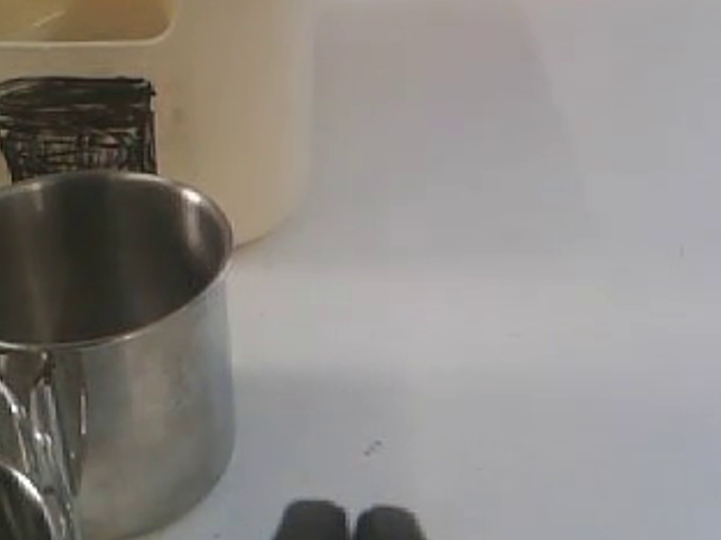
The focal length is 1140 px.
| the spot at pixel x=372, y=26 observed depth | 681 millimetres |
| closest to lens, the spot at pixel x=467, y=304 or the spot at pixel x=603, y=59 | the spot at pixel x=467, y=304 |
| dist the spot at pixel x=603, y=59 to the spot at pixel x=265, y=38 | 260 millimetres |
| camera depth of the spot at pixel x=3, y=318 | 371 millimetres |
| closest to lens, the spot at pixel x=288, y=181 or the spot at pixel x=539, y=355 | the spot at pixel x=539, y=355 |
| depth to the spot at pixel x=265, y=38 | 441 millimetres |
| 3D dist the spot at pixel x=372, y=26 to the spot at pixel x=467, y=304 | 281 millimetres |
